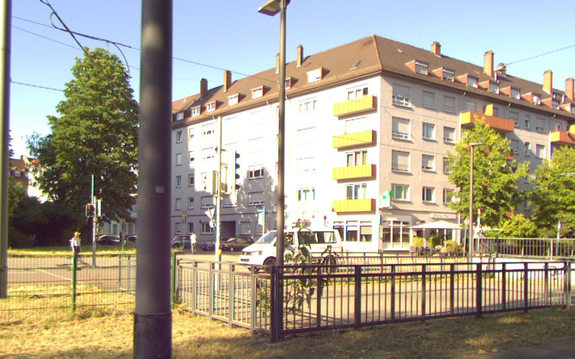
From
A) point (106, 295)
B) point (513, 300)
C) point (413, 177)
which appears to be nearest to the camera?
point (106, 295)

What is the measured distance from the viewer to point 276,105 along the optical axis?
682 cm

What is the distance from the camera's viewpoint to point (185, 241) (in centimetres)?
811

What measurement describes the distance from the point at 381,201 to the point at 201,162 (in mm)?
32638

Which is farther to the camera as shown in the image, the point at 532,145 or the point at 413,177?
the point at 532,145

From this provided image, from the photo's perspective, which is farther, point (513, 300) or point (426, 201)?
point (426, 201)

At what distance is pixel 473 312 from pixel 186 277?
4.57m

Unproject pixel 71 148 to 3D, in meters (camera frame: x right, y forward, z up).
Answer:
(-17.22, 37.61, 2.51)

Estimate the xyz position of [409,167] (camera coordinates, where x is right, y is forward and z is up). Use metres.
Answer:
(10.99, 46.80, 0.96)

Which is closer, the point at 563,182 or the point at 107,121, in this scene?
the point at 107,121

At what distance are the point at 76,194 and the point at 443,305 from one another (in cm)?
3569

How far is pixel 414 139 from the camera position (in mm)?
47424

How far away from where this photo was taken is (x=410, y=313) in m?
7.23

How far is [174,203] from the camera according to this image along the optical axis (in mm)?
63323

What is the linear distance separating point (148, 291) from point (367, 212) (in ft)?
123

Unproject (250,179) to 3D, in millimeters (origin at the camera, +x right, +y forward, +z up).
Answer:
(-4216, 54378, -10)

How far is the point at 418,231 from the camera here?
1866 inches

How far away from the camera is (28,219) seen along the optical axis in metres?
37.6

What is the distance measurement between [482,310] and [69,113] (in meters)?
38.1

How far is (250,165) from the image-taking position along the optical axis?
54670mm

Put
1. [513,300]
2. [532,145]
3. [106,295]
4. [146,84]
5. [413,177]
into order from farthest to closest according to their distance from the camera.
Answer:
[532,145], [413,177], [513,300], [106,295], [146,84]

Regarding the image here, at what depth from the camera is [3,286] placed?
817cm

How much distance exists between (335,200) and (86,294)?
3895cm
